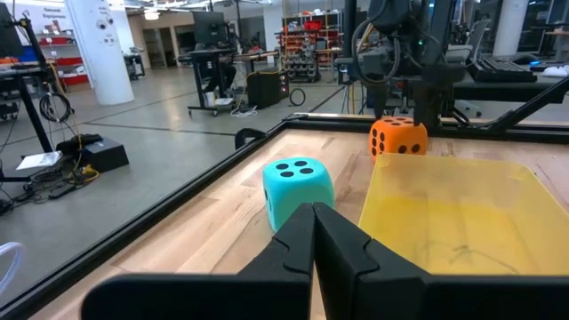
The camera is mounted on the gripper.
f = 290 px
How far must I translate sideways so my jaws align with the yellow tray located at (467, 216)? Answer in a sentence.
Answer:
To line the gripper up with the yellow tray, it needs to move 23.2 cm right.
Is the yellow tray higher or lower than the gripper's aim point in the wrist camera, and by what distance? Answer in a sentence.
Answer:
In the gripper frame, the yellow tray's up/down displacement from the approach line is 14.4 cm down.
Forward gap along the approach axis between gripper tips and the teal die? Answer in a sentence.
Answer:
Looking down the gripper's axis, the fingertips are behind the teal die by 22.0 cm.
If the gripper moves 57 cm in the direction it points, is it still short of the yellow tray, or not? True or false?
Answer:
False.
